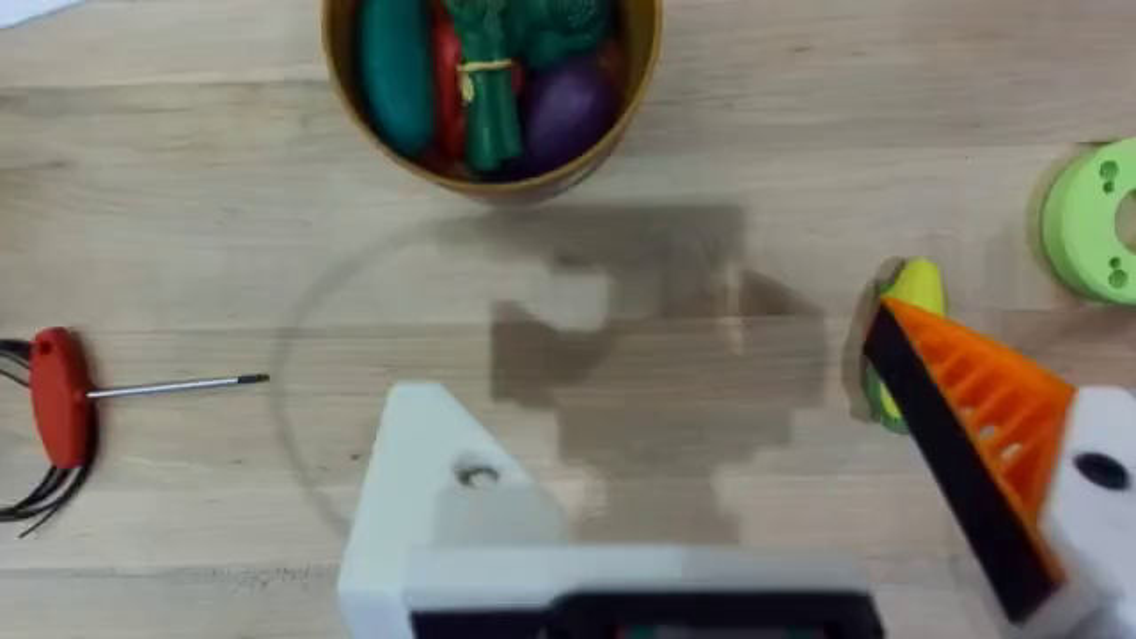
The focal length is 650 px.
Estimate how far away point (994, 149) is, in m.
0.379
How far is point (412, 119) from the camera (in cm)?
29.6
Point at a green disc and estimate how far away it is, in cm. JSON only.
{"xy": [1090, 256], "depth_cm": 35.4}
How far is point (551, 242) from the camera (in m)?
0.379
